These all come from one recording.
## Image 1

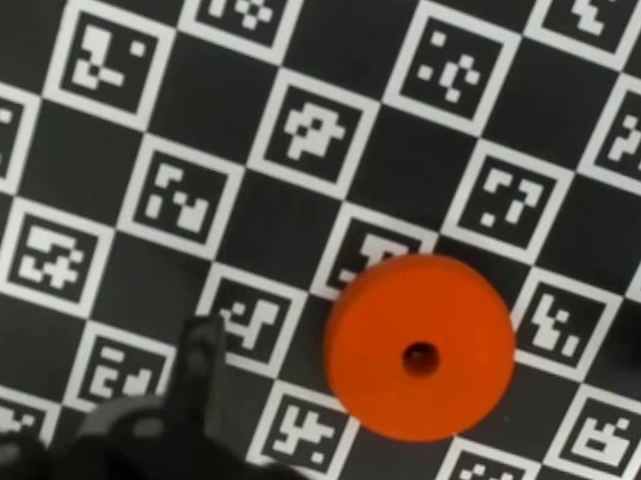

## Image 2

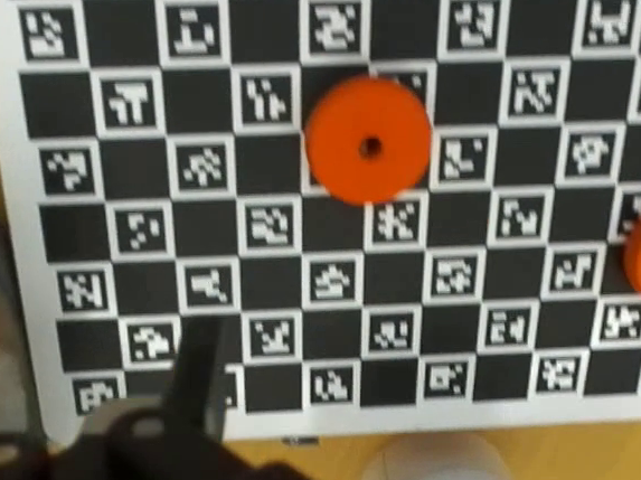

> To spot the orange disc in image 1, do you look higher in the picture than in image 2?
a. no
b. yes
a
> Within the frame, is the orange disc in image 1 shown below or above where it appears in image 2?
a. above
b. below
b
